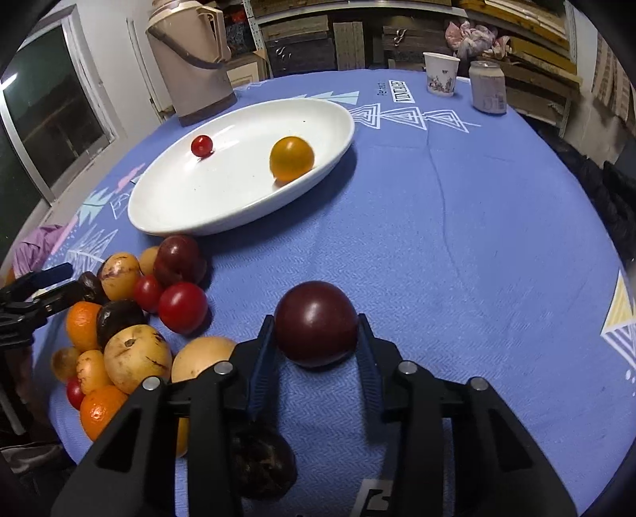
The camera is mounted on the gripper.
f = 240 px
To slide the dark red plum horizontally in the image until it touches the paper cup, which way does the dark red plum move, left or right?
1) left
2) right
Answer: 2
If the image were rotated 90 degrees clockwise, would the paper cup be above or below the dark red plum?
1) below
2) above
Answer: 1
